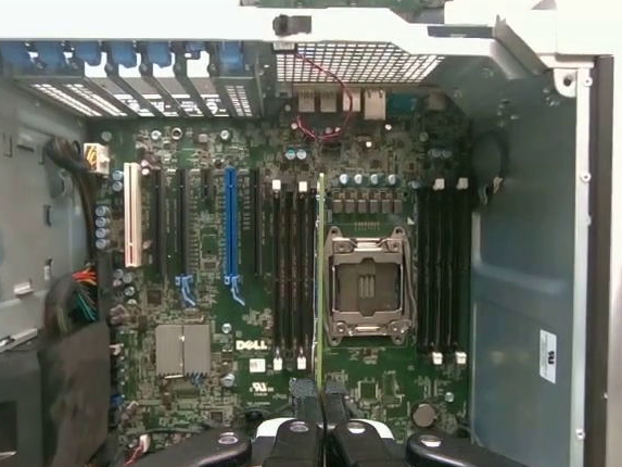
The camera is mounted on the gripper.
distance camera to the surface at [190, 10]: 8 in
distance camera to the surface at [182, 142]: 14 in
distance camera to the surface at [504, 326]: 13 in
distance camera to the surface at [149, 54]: 10 in
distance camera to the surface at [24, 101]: 11 in
